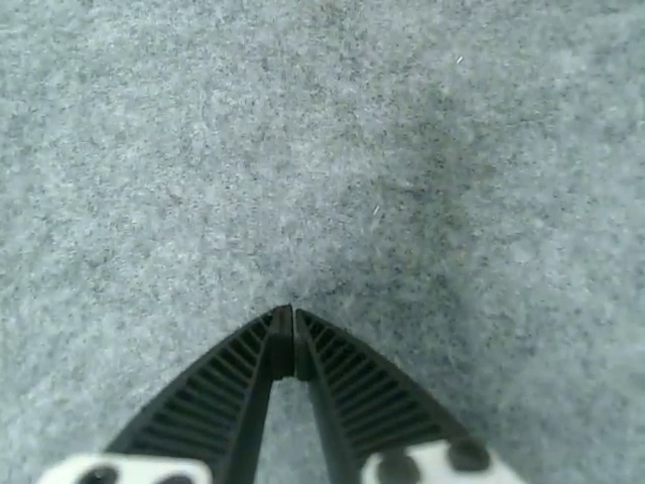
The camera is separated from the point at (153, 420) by 0.086 m.
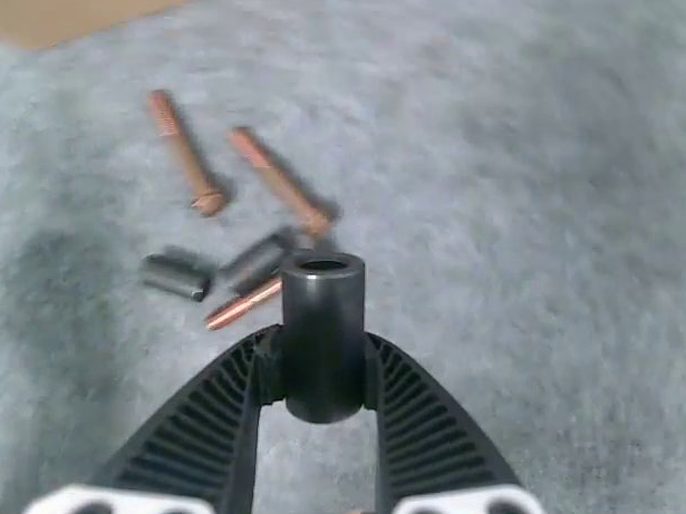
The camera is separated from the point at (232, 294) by 0.281 m.
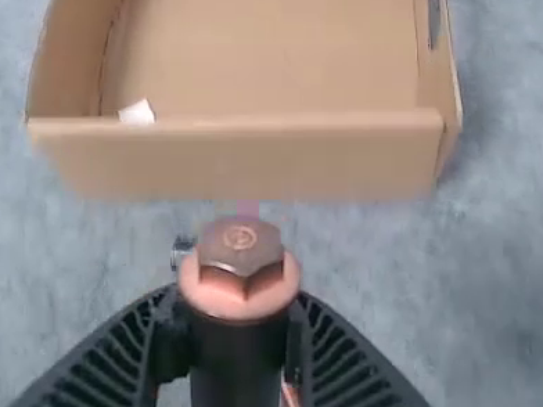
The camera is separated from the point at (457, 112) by 0.258 m.
